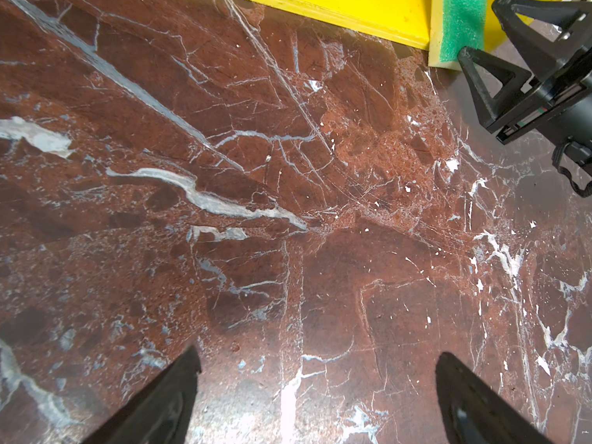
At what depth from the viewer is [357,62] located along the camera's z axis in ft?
0.81

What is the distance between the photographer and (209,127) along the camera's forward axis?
18.5 centimetres

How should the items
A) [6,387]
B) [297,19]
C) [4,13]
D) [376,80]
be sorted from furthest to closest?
1. [376,80]
2. [297,19]
3. [4,13]
4. [6,387]

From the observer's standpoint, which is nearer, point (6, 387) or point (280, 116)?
point (6, 387)

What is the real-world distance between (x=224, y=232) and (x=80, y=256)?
0.244 ft

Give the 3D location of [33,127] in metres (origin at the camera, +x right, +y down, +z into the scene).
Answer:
(-0.139, -0.047, 0.150)

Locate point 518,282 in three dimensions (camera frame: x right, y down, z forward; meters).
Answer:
(0.263, 0.067, 0.292)

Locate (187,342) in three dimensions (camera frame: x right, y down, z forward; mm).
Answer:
(-63, 66, 160)

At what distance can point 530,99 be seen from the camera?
0.21m

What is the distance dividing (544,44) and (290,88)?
203 mm

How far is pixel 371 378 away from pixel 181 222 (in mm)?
174

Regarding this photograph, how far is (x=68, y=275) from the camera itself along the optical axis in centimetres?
14.6

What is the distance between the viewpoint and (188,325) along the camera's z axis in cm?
16.2

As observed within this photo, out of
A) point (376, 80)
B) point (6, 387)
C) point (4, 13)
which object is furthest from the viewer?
point (376, 80)

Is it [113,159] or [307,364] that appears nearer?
[113,159]

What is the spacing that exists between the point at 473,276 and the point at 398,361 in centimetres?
12.6

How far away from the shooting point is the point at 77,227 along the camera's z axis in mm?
150

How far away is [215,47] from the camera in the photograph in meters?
0.20

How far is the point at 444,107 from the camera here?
0.948ft

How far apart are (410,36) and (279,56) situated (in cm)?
15.6

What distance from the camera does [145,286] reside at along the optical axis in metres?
0.16

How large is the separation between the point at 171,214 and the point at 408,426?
9.17 inches

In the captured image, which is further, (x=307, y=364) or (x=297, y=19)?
(x=297, y=19)
